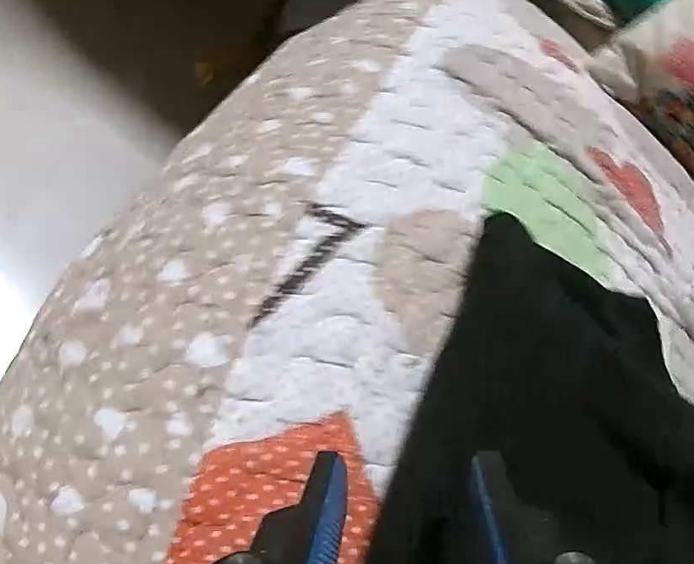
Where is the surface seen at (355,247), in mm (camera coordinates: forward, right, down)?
(211, 4, -14)

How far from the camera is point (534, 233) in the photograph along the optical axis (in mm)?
260

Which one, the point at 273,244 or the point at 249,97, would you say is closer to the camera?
the point at 273,244

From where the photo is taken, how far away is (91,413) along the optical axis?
16.4 centimetres

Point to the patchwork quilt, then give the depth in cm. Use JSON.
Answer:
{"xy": [260, 284], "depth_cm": 19.6}

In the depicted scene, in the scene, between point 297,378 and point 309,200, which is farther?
point 309,200

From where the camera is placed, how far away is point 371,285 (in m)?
0.205

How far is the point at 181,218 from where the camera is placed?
8.77 inches

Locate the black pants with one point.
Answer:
[590, 436]

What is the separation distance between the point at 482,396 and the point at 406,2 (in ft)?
0.967

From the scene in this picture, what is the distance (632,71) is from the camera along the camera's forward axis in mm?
393

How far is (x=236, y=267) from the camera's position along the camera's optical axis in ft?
0.657

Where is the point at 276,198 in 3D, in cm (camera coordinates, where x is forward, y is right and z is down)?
(22.1, -3.1, -3.6)

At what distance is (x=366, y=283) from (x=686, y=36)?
39.6cm

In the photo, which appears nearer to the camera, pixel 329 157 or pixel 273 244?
pixel 273 244

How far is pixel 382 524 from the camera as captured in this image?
0.525 ft

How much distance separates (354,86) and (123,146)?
0.411 m

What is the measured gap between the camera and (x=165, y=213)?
0.755 ft

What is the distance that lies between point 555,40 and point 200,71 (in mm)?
405
